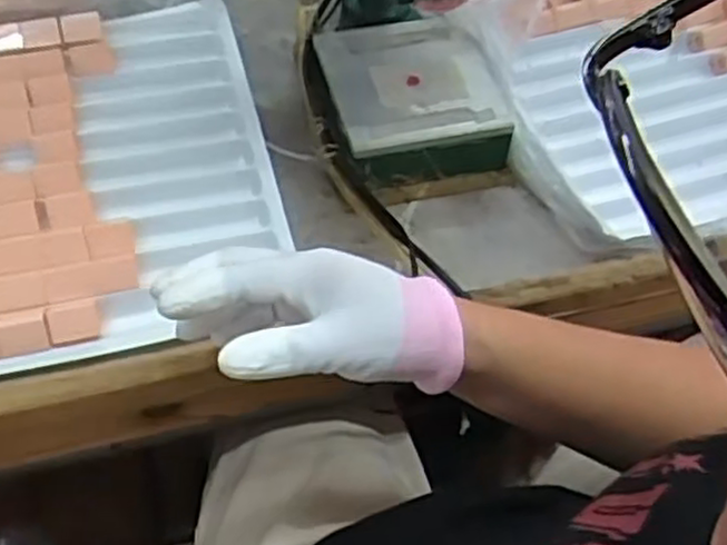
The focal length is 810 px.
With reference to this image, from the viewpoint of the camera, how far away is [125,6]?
0.674 metres

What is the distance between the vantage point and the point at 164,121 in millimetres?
617

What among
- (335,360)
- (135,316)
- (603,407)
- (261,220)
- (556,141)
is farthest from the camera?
(556,141)

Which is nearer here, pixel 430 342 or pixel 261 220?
pixel 430 342

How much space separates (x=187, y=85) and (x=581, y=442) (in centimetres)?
39.9

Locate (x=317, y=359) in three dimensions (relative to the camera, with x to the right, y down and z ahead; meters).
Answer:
(-0.021, 0.041, 0.374)

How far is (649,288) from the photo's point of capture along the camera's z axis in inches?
22.78

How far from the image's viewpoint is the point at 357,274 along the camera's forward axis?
0.398 m

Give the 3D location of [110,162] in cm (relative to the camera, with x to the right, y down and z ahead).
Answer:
(-18.5, -8.1, 58.7)

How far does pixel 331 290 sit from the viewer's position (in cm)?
39.1

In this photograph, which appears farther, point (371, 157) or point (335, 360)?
point (371, 157)

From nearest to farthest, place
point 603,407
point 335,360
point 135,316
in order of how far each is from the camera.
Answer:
point 335,360
point 603,407
point 135,316

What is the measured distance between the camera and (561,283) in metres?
0.548

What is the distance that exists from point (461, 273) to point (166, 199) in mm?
217

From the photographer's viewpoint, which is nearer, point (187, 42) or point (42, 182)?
point (42, 182)

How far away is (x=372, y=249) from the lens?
57.5cm

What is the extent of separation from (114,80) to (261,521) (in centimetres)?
35.6

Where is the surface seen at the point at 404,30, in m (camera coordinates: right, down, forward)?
(0.031, -0.187, 0.640)

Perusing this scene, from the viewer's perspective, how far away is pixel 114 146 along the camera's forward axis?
596 millimetres

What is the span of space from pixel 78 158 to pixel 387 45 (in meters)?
0.248

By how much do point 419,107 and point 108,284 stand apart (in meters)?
0.253

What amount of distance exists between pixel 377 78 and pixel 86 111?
0.729 ft

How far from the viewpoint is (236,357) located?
0.367m
